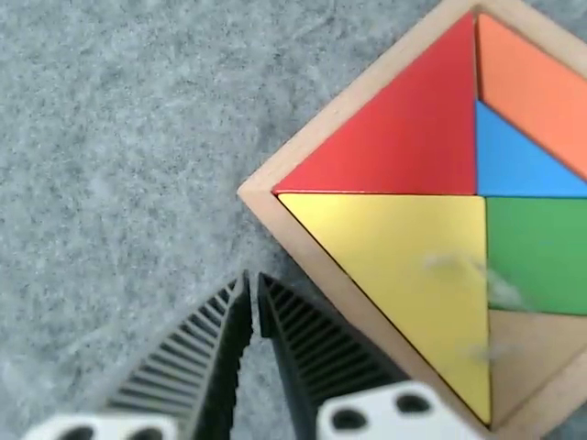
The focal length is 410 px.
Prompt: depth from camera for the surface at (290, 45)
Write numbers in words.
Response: fifteen centimetres

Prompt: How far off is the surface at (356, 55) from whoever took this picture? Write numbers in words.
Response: fifteen centimetres

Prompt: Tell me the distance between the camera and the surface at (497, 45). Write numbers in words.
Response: fourteen centimetres

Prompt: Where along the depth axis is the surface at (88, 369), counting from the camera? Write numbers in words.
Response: fifteen centimetres

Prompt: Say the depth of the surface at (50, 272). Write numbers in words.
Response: sixteen centimetres

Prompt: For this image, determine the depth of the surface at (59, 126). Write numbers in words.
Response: seventeen centimetres

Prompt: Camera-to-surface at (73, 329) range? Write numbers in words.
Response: sixteen centimetres

